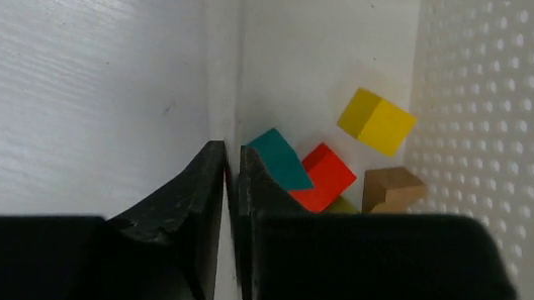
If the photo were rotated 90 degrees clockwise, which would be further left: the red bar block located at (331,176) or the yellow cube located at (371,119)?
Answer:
the red bar block
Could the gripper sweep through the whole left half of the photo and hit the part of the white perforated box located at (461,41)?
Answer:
no
